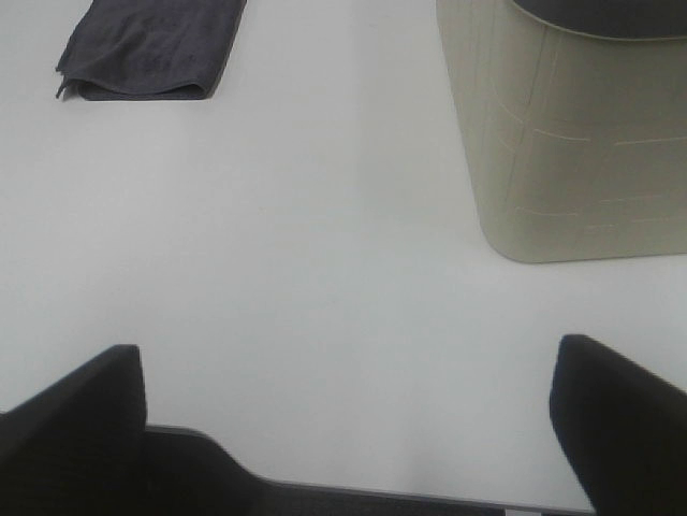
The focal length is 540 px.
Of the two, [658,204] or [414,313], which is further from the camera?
[414,313]

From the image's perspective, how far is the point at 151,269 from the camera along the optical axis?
394 millimetres

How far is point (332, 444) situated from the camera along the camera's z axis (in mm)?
318

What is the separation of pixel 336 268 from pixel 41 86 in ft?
1.157

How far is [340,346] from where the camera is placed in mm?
351

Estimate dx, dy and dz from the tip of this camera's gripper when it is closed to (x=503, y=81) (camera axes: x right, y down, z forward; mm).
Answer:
(75, -105, 133)

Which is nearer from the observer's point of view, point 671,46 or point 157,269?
point 671,46

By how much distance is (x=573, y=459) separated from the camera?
11.2cm

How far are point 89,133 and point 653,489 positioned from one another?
494 mm

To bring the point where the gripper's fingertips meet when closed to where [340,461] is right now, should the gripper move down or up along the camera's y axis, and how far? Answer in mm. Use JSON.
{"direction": "down", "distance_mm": 97}

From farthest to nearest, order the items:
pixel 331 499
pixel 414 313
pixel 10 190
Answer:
1. pixel 10 190
2. pixel 414 313
3. pixel 331 499

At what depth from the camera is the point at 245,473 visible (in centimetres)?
31.0

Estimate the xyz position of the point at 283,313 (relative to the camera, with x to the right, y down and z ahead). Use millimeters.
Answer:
(-41, 50, 367)

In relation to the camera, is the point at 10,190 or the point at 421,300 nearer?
the point at 421,300

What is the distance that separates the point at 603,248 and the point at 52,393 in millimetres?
333

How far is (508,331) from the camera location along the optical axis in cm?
34.7

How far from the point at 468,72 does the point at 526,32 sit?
14.2 cm

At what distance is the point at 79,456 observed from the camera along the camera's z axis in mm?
93

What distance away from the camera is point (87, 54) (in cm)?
51.9

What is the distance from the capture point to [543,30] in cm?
20.8

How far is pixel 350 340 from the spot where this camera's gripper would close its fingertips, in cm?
23.5

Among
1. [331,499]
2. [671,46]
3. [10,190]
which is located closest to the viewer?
[671,46]

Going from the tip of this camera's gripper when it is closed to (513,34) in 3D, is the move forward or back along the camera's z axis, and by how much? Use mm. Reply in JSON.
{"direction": "forward", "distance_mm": 107}

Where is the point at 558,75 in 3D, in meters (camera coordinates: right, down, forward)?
(0.088, -0.067, 0.222)

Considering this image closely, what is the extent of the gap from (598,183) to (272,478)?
24.2 centimetres

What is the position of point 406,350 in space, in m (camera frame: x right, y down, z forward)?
(0.040, 0.072, 0.346)

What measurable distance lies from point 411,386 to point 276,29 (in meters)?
0.383
